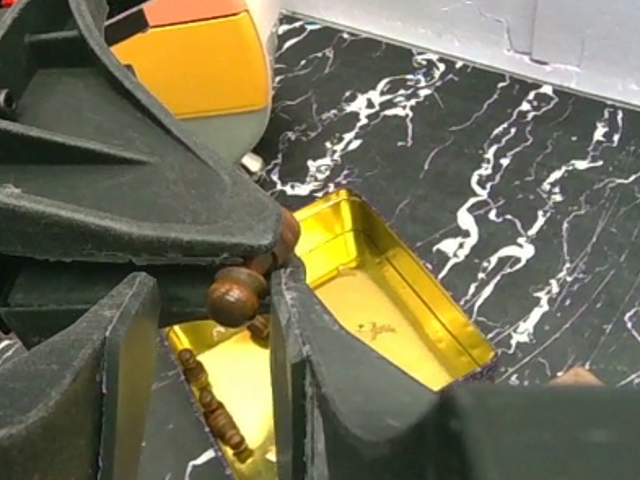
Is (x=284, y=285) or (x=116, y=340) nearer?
(x=116, y=340)

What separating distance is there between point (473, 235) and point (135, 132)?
40.9 cm

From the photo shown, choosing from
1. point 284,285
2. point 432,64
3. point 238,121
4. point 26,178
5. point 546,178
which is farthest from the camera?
point 432,64

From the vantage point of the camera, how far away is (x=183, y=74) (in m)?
0.493

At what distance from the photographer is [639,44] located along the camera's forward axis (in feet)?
1.922

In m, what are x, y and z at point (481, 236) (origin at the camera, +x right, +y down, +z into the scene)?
(0.117, -0.003, 0.537)

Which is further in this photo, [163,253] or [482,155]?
[482,155]

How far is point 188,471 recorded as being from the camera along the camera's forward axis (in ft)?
1.473

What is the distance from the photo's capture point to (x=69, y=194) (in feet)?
0.501

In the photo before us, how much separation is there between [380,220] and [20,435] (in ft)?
1.449

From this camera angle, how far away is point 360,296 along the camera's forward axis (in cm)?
51.1

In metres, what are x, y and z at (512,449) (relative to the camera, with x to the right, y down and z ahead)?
(0.009, 0.009, 0.033)

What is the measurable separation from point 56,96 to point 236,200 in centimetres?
6.1

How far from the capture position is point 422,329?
48.7 centimetres

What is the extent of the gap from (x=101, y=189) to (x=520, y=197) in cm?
45.1

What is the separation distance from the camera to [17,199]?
140 millimetres

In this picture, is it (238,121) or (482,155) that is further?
(482,155)

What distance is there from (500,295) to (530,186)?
0.346ft

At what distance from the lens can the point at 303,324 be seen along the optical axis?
4.31 inches

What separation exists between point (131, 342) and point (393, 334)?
0.383 meters

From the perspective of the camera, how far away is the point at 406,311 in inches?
19.58

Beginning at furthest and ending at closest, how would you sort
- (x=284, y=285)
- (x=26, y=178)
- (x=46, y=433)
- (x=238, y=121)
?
1. (x=238, y=121)
2. (x=26, y=178)
3. (x=284, y=285)
4. (x=46, y=433)

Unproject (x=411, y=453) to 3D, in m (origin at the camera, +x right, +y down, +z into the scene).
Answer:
(0.005, 0.012, 0.043)
